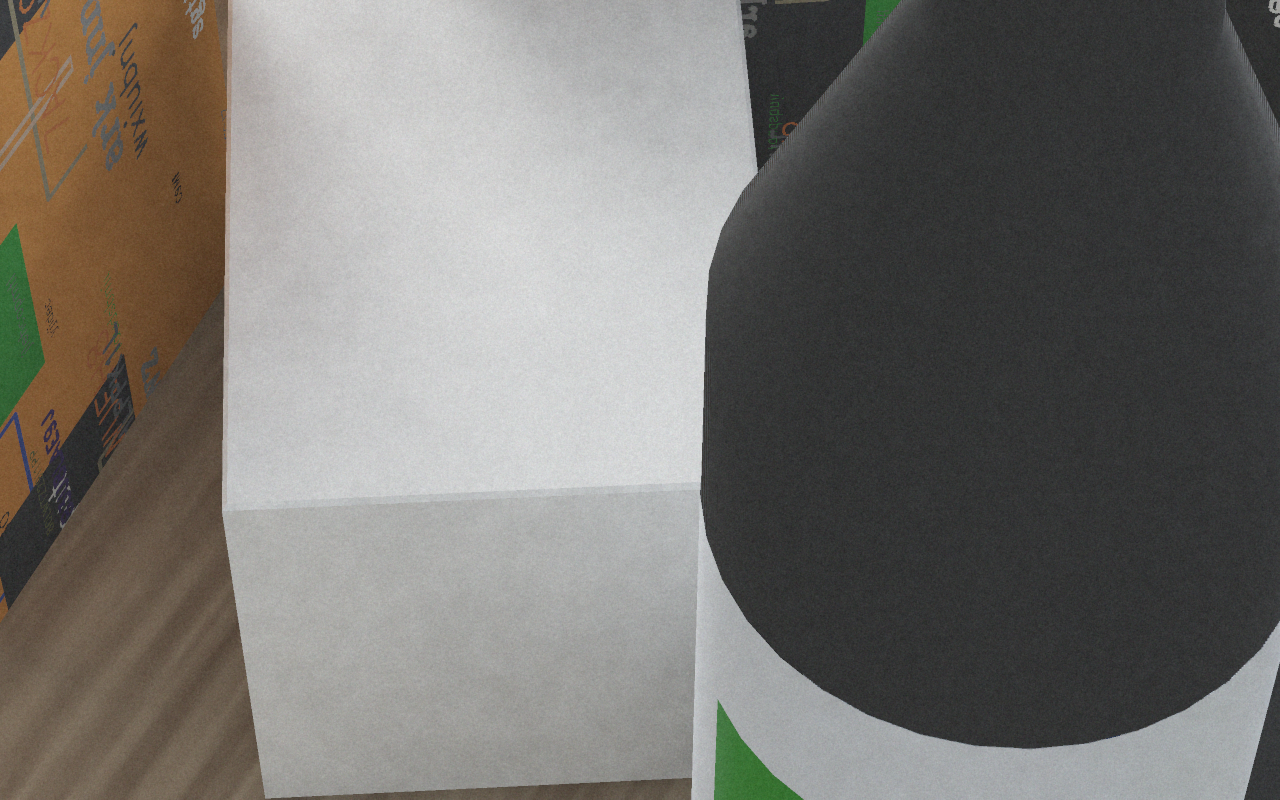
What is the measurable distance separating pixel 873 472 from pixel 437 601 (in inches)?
6.52

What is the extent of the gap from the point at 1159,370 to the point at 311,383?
188 mm

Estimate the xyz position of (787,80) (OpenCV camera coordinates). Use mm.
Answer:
(27, -58, 665)

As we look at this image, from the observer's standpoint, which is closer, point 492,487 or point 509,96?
point 492,487

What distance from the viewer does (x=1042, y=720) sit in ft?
1.419

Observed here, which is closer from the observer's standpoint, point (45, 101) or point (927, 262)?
point (927, 262)

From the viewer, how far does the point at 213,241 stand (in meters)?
0.659

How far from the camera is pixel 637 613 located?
568 millimetres

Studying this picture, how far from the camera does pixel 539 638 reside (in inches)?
22.54

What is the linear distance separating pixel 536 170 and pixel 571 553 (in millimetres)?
65

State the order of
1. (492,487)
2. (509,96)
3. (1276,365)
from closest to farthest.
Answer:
(1276,365), (492,487), (509,96)

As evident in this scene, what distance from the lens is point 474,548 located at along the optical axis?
552 mm

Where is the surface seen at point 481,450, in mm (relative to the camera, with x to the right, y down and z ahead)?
(-24, 7, 546)

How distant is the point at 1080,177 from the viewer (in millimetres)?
384

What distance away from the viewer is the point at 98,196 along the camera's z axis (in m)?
0.605

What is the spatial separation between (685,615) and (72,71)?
129mm

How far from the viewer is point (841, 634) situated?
0.431 m

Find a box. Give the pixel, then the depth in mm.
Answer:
(472, 381), 554 mm
